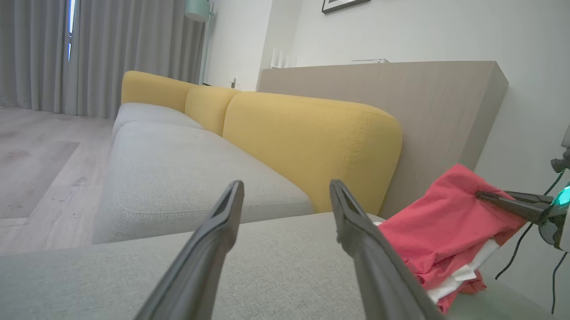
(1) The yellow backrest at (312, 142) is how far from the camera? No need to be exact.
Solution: ~80 centimeters
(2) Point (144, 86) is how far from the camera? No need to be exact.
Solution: ~220 centimeters
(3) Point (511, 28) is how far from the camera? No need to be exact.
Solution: ~77 centimeters
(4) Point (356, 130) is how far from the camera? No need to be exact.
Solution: ~69 centimeters
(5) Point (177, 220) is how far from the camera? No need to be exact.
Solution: ~45 centimeters
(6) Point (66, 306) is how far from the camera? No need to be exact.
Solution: ~18 centimeters
